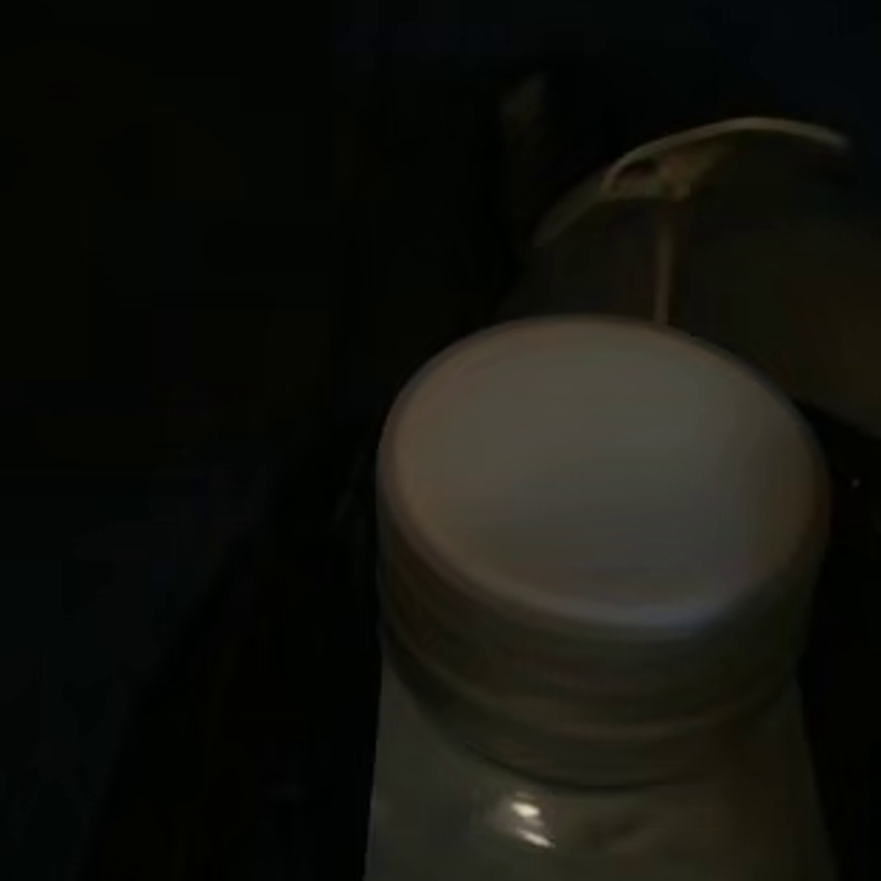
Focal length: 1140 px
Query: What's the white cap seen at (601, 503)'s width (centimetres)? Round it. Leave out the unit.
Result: 3
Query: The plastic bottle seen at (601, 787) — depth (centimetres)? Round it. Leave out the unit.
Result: 9
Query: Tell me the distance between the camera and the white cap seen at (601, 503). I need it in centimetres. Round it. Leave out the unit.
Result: 8
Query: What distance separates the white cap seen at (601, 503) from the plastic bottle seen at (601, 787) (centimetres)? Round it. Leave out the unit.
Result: 2
